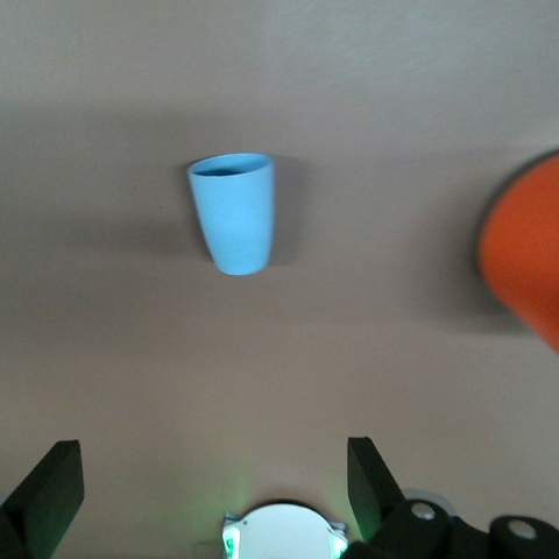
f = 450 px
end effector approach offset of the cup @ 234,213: 0.26 m
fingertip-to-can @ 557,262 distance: 0.32 m
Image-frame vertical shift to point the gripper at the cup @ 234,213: up
